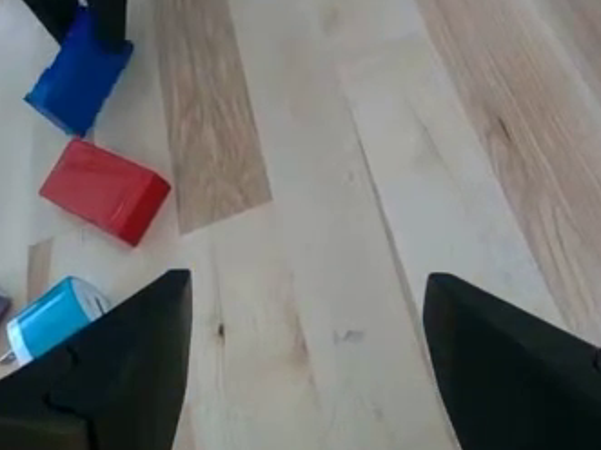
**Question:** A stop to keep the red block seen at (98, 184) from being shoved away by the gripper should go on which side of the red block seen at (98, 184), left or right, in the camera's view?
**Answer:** Left

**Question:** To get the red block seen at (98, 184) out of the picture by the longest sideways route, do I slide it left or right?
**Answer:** Right

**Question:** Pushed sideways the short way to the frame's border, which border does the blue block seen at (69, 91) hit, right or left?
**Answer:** Left

